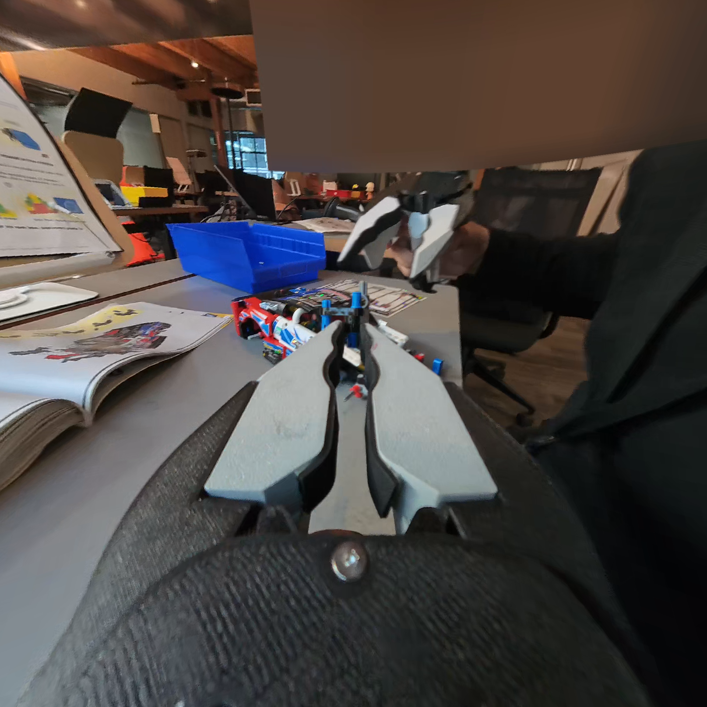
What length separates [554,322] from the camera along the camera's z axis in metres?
1.25

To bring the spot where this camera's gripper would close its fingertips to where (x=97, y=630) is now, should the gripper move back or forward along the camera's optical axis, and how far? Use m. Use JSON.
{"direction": "back", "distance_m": 0.107}

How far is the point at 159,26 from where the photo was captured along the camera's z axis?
369.0cm

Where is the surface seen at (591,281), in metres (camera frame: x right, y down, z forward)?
(0.303, -0.092, 0.379)

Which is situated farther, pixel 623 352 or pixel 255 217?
pixel 255 217

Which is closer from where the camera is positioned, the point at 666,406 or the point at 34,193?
the point at 666,406

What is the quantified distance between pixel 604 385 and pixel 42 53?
8.37 m

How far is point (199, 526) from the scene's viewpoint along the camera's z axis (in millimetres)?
58

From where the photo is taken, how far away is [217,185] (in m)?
4.35

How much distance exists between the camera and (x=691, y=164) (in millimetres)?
195

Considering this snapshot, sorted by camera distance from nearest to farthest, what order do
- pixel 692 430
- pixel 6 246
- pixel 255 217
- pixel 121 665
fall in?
1. pixel 121 665
2. pixel 692 430
3. pixel 6 246
4. pixel 255 217

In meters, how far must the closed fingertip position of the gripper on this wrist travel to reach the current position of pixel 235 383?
0.21

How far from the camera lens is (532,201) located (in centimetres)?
128.5

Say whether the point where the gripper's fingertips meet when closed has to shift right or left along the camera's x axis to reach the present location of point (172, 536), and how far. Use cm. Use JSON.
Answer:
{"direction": "left", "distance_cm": 3.4}

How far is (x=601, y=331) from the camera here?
9.54 inches

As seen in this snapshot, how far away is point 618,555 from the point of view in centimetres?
17.4

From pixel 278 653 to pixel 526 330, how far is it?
1.30 m

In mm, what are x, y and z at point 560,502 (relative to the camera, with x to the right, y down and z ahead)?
(44, 31, 62)

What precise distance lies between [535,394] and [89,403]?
1.76 m

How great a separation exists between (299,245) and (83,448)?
0.60 meters

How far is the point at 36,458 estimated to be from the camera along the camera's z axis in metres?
0.21

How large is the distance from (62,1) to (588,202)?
663.0 centimetres

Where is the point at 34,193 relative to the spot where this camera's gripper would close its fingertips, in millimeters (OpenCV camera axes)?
(-457, -214, 273)

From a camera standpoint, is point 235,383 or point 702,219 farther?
point 235,383

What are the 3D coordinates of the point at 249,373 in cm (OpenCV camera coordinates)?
(-11.6, 2.2, 33.0)

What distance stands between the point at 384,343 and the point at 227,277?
0.57m

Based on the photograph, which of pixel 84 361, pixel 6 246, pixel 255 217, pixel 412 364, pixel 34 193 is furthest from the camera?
pixel 255 217
